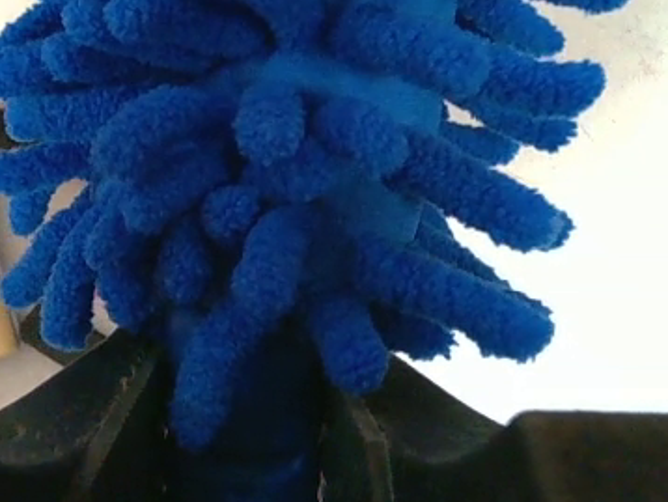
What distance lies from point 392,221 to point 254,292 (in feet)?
0.074

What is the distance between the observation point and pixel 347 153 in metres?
0.094

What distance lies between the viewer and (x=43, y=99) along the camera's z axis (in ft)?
0.336

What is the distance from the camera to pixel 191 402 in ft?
0.326

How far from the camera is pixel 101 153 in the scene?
92mm

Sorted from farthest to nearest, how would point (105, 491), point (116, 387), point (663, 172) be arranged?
1. point (663, 172)
2. point (116, 387)
3. point (105, 491)

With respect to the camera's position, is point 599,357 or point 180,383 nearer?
point 180,383

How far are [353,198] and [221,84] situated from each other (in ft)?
0.078

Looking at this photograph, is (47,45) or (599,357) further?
(599,357)

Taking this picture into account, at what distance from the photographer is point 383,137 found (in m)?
0.093

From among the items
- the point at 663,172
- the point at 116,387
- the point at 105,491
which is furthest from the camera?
the point at 663,172

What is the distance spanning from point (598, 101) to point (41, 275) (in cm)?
24.9

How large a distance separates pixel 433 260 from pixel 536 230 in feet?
0.046

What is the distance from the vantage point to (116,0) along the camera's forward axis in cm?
8.9

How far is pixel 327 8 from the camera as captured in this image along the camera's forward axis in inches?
3.73

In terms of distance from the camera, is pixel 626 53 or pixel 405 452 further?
pixel 626 53

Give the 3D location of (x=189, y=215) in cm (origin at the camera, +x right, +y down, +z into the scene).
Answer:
(-2.0, -0.5, 10.0)

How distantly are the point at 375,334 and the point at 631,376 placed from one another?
0.233 m

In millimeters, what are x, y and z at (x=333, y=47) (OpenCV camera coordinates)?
(0, -27, 95)

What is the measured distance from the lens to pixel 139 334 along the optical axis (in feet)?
0.357

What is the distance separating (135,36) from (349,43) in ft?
0.090

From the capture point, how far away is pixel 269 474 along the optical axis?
0.348 feet

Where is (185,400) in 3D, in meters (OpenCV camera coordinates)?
(-0.020, 0.020, 0.100)
